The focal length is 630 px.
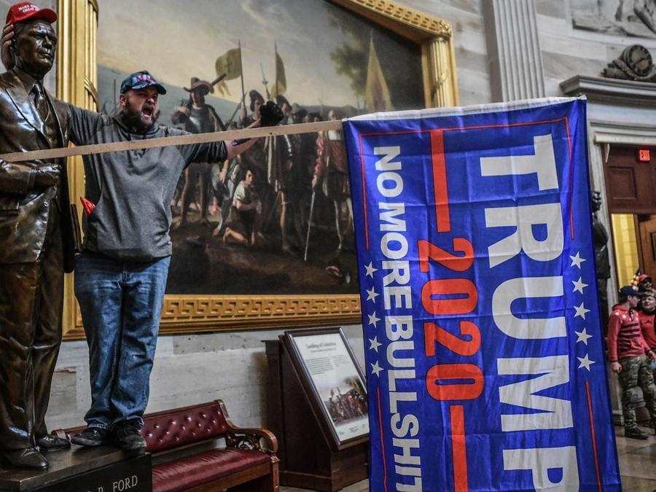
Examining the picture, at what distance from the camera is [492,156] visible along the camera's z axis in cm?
266

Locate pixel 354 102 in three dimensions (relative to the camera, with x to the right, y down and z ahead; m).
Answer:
(0.29, -1.58, 6.91)

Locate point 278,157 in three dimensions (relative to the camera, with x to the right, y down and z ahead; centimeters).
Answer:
(-48, -85, 602)

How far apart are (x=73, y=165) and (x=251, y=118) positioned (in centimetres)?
197

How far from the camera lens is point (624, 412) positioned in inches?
267

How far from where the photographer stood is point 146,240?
8.82ft

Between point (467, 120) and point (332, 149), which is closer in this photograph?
point (467, 120)

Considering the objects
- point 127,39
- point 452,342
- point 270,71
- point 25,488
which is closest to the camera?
point 25,488

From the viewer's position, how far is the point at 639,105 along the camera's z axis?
940cm

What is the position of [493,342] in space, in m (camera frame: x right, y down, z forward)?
(0.67, 0.39, 2.56)

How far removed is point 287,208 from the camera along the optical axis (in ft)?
19.8

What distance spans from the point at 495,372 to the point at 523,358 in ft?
0.43

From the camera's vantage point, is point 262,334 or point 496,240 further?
point 262,334

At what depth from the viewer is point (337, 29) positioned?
22.5 ft

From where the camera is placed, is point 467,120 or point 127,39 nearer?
point 467,120

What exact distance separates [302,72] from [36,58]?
4.12m

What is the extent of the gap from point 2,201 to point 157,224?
618 mm

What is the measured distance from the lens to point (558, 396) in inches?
99.1

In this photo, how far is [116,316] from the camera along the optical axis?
8.97ft

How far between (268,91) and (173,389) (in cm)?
295

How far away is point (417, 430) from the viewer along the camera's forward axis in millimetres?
2526

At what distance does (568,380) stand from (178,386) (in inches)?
130

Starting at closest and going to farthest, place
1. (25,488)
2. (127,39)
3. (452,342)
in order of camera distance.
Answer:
1. (25,488)
2. (452,342)
3. (127,39)
